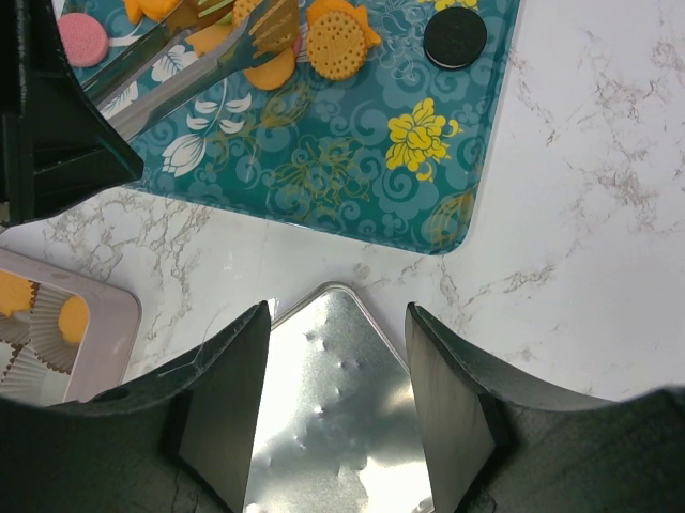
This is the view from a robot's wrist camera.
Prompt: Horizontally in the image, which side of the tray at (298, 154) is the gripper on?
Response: Right

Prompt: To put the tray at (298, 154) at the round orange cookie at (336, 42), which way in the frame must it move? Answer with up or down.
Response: Up

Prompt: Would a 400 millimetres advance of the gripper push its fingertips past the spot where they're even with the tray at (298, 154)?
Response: Yes

